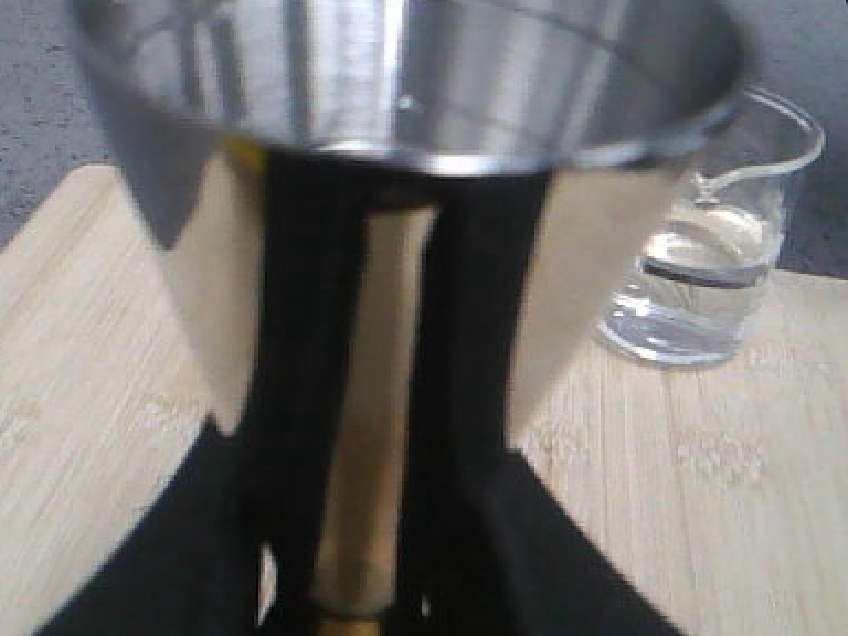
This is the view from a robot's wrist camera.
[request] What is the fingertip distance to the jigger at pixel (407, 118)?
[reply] 4.4 centimeters.
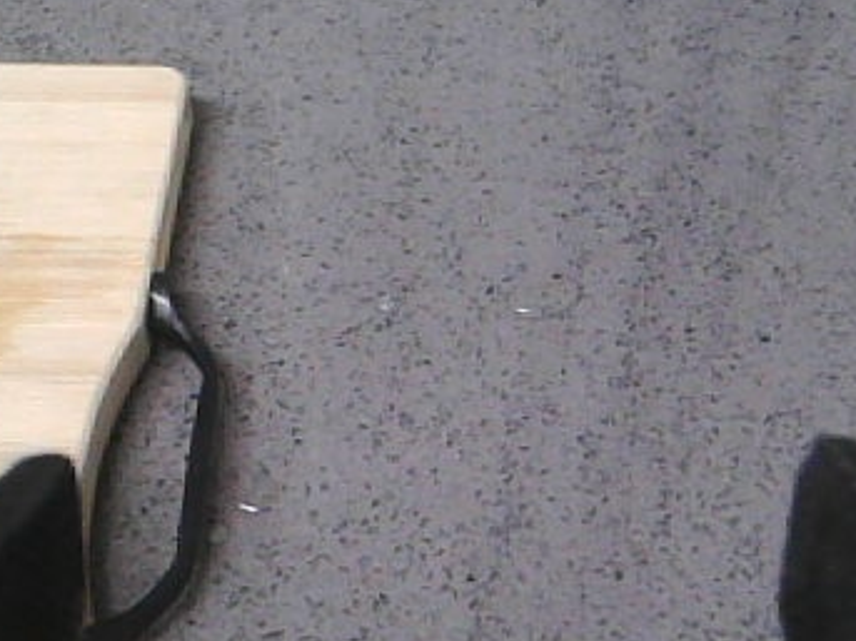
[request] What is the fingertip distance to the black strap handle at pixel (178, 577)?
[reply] 17.5 centimeters.
